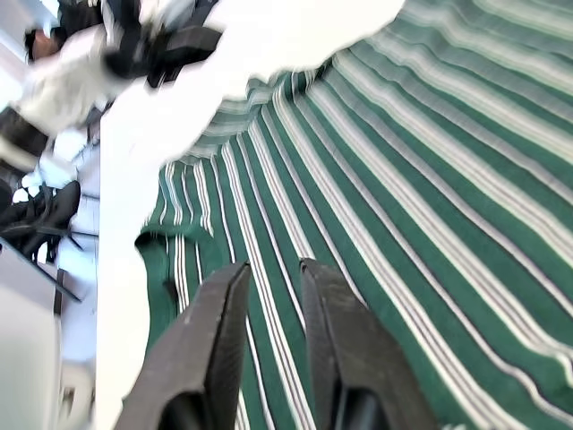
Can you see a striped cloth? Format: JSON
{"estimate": true}
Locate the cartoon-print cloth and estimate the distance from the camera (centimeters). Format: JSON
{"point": null, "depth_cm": null}
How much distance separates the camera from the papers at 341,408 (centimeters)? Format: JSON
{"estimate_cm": null}
